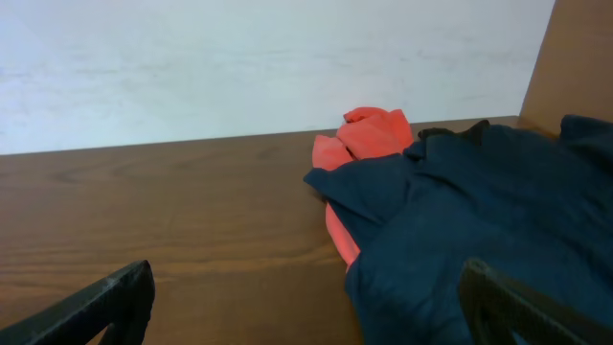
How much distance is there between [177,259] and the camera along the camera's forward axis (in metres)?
0.335

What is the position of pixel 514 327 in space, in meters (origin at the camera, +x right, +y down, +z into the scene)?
(0.047, 0.034, 0.068)

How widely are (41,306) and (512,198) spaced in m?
0.486

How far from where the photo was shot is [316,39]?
540mm

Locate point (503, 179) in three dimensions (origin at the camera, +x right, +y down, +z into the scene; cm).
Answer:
(23.3, 1.0, 36.0)

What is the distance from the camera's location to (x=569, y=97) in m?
0.554

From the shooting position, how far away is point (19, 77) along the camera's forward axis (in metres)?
0.517

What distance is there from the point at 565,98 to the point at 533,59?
0.329ft

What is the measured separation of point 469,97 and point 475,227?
0.417 m

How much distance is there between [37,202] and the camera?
43.5 cm

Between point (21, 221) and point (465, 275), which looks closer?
point (465, 275)

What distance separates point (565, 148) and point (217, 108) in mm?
548

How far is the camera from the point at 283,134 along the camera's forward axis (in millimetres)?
609

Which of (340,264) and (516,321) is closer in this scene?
(516,321)

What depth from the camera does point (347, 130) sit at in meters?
0.527

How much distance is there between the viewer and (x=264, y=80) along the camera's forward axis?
0.562 metres

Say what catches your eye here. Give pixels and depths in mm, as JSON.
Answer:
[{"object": "pale wall", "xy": [239, 66], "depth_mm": 546}]

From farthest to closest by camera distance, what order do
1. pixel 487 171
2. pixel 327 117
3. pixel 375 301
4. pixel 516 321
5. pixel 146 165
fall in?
1. pixel 327 117
2. pixel 146 165
3. pixel 487 171
4. pixel 375 301
5. pixel 516 321
